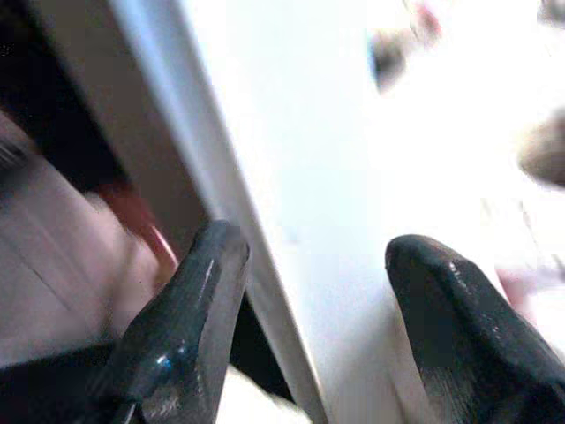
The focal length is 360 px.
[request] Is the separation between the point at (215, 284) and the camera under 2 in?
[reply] No.
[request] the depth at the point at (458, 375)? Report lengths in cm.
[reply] 6.6 cm.
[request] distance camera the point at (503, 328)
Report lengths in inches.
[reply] 2.4 in.
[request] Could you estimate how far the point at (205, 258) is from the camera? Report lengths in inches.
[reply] 3.0 in.
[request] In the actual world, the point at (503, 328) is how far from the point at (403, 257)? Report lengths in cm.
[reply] 3.6 cm.
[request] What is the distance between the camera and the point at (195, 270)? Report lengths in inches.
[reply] 2.9 in.
